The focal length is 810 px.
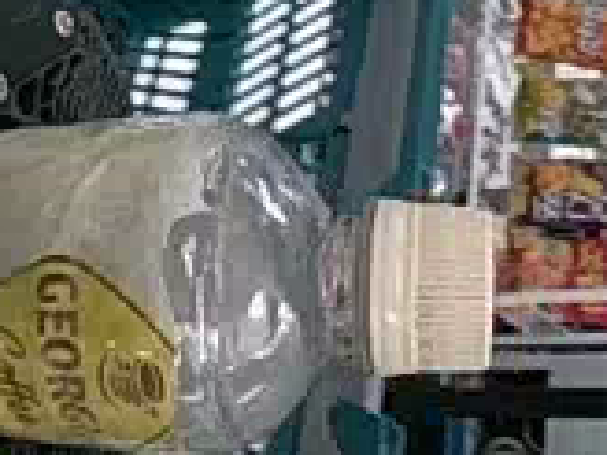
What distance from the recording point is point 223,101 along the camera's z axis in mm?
443

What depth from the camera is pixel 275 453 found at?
0.33 meters

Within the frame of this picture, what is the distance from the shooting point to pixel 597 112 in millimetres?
1445

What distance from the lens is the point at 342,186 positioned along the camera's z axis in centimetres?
36.7

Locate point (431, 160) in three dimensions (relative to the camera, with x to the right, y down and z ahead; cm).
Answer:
(5.7, -2.9, 35.3)

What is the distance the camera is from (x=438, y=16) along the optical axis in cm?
38.1

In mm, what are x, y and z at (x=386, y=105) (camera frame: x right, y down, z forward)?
(39, -55, 369)

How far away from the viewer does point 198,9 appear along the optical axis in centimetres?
50.0

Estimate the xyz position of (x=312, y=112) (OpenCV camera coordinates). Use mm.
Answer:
(6, -56, 403)

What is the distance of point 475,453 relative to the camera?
219.5 cm

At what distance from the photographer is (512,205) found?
144.4 centimetres

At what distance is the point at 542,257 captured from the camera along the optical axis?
1369 mm
